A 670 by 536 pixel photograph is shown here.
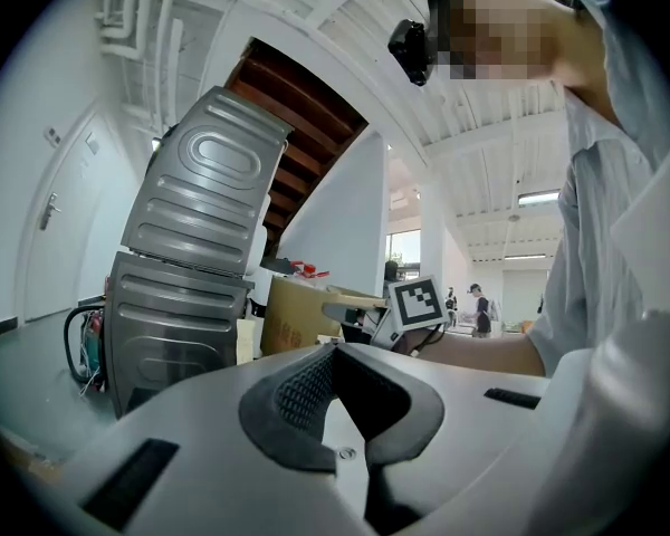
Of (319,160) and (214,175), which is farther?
(319,160)

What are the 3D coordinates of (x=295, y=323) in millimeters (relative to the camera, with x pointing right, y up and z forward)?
(-172, -242, 706)

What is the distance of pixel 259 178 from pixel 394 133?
1422 millimetres

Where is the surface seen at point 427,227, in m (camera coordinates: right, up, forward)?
(1.063, 0.465, 1.768)

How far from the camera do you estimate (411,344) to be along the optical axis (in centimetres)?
19.8

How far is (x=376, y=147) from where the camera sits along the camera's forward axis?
4.592 feet

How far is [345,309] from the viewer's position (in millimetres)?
248

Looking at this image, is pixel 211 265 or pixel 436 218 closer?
pixel 211 265

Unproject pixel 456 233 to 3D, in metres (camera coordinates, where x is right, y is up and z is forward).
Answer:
(2.602, 0.714, 3.120)

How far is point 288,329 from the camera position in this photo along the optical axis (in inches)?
28.91

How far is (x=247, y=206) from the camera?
62.2 centimetres

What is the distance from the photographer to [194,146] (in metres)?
0.446

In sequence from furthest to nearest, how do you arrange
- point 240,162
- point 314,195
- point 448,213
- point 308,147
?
point 448,213, point 314,195, point 308,147, point 240,162

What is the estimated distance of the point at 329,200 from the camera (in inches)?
70.32

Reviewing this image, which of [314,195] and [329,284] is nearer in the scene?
[329,284]

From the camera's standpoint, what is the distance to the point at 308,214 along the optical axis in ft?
6.801

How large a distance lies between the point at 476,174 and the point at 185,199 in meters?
3.025

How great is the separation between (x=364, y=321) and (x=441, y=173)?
2.647 metres

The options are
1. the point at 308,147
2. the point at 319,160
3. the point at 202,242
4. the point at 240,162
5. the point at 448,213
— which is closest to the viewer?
the point at 202,242

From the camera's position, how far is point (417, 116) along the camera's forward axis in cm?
124.5

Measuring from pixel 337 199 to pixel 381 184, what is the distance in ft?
1.745

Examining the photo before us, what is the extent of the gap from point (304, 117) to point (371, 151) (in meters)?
0.737

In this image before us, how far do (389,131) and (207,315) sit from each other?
192.6cm
